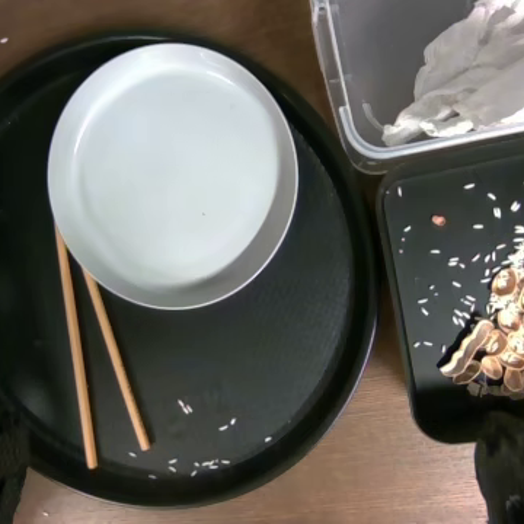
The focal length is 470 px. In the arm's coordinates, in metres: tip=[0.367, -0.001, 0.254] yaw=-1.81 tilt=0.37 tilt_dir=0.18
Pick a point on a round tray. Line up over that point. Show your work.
Round tray: at (258, 357)
Where the gripper would land: (306, 276)
Error right in the image: about -0.035 m
Error up in the image: about -0.063 m
Image right, in the arm's axes = (cos(yaw), sin(yaw)) = (cos(-1.81), sin(-1.81)) = (-0.237, -0.972)
Image up, in the arm's axes = (-sin(yaw), cos(yaw)) = (0.972, -0.237)
Move = error right * image right + error up * image up = -0.035 * (-0.237, -0.972) + (-0.063) * (0.972, -0.237) = (-0.053, 0.049) m
Target = tip + move = (0.367, -0.001) + (-0.053, 0.049) = (0.314, 0.048) m
Length of the move = sqrt((-0.053)^2 + 0.049^2) = 0.072 m
Lined up to begin with (within 0.02 m)? 0.072 >= 0.02, so no
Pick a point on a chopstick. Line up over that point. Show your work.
Chopstick: at (60, 242)
Where the gripper would land: (306, 276)
Error right in the image: about -0.195 m
Error up in the image: about 0.022 m
Image right, in the arm's axes = (cos(yaw), sin(yaw)) = (cos(-1.81), sin(-1.81)) = (-0.237, -0.972)
Image up, in the arm's axes = (-sin(yaw), cos(yaw)) = (0.972, -0.237)
Move = error right * image right + error up * image up = -0.195 * (-0.237, -0.972) + 0.022 * (0.972, -0.237) = (0.068, 0.184) m
Target = tip + move = (0.367, -0.001) + (0.068, 0.184) = (0.435, 0.183) m
Length of the move = sqrt(0.068^2 + 0.184^2) = 0.196 m
Lined up to begin with (within 0.02 m)? 0.196 >= 0.02, so no
